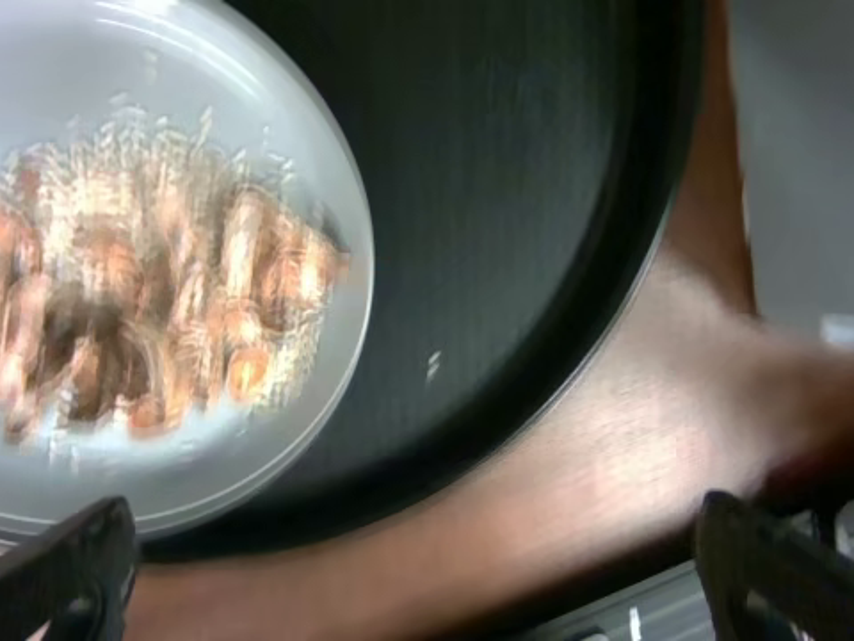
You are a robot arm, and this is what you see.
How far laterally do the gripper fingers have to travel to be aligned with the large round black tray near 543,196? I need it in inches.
right 2.0
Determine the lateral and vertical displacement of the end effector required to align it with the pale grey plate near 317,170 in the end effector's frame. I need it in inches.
left 1.5 and up 1.1
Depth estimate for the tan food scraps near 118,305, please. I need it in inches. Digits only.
7.6
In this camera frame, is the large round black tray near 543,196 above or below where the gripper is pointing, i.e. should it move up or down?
up
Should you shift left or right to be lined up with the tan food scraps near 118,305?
left
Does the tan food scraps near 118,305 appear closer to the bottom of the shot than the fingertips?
no
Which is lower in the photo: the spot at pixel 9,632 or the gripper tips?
the spot at pixel 9,632
